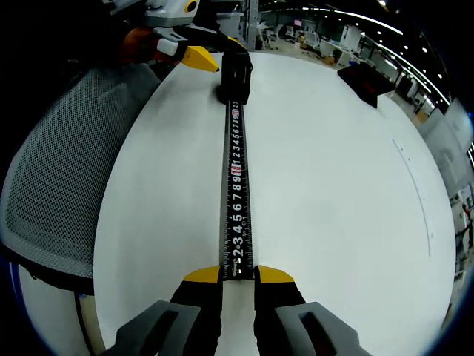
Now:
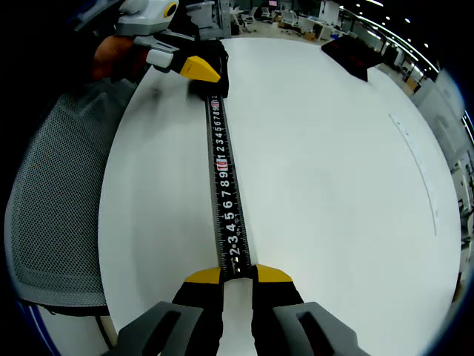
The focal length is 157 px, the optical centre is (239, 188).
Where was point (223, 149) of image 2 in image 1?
[239, 155]
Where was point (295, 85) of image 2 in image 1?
[311, 105]
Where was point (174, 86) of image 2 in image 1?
[198, 87]
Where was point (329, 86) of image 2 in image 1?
[343, 110]
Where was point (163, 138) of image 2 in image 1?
[181, 134]
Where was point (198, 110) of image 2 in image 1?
[218, 113]
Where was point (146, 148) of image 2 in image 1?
[162, 141]
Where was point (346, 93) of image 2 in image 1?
[358, 118]
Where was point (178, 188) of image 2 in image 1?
[190, 184]
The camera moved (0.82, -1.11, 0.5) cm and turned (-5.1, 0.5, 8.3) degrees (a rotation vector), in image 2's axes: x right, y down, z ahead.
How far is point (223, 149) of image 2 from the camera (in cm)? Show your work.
In image 1: (239, 155)
Lens distortion: small
Without the rotation = (239, 155) rotated by (5.1, -0.5, -8.3) degrees = (232, 141)
Disparity in x = 232 - 223 = 9 px, too small to triangulate
Estimated depth ≈ 15.1 cm
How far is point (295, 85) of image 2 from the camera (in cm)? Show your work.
In image 1: (311, 105)
Lens distortion: too large to triangulate
Estimated depth ≈ 20.2 cm
